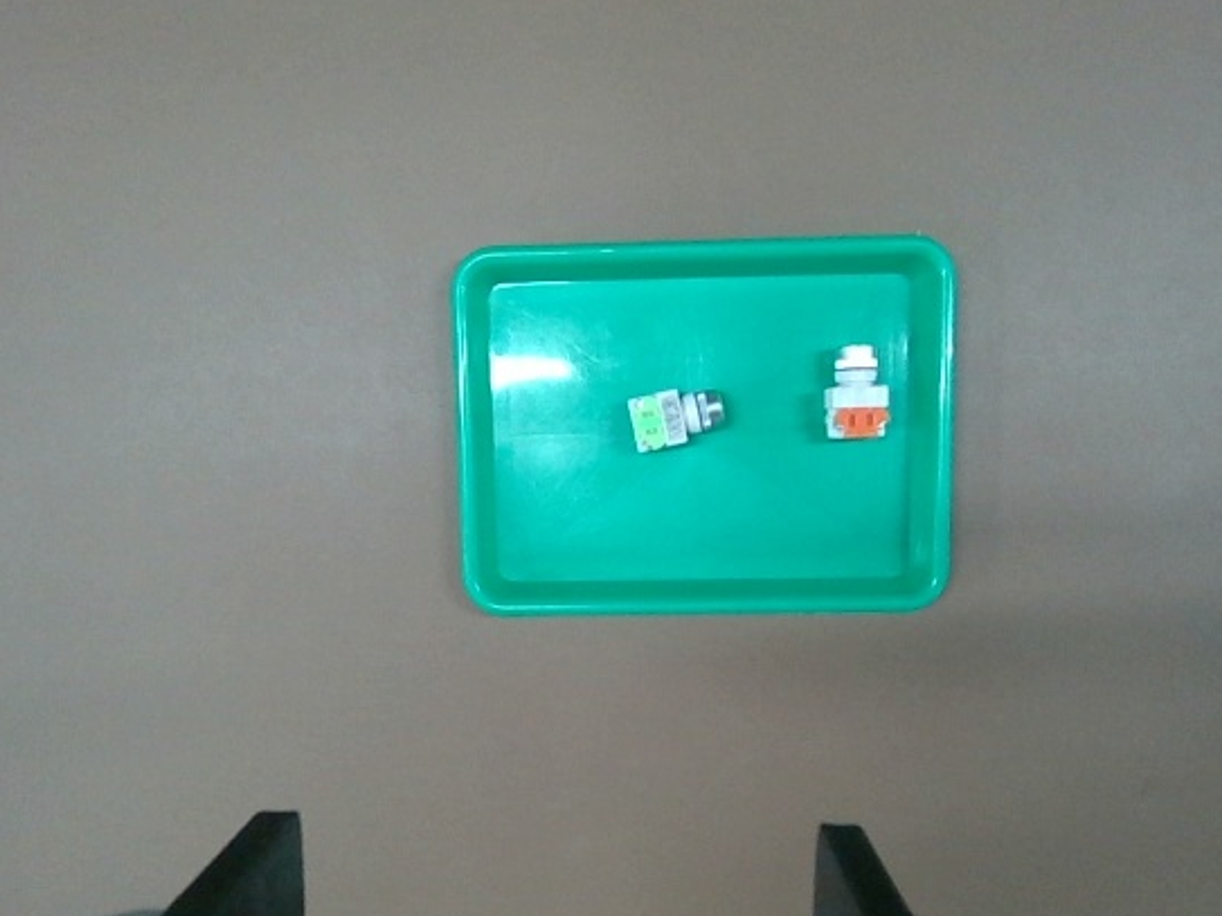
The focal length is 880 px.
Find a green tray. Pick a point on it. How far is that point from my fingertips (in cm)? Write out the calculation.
Where the fingertips would meet: at (560, 873), depth ≈ 16.4 cm
Green tray: at (770, 516), depth ≈ 62.5 cm
Forward = object depth − fingertip depth = 62.5 − 16.4 = 46.1 cm
Right of the fingertips ≈ 12.2 cm
Down from the fingertips ≈ -8.1 cm
Straight-line distance = √(forward² + right² + down²) = √(46.1² + 12.2² + (-8.1)²) = 48.4 cm
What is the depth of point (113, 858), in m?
0.680
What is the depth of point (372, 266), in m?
0.616
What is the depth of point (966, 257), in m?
0.599
